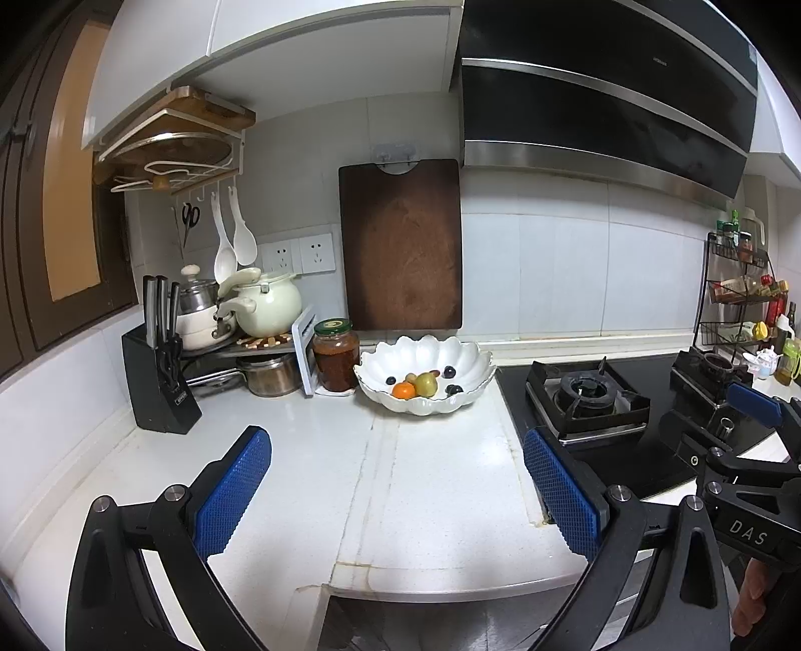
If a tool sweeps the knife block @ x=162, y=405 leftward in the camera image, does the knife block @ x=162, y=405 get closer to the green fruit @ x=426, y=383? no
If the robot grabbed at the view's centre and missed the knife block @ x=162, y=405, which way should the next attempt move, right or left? left
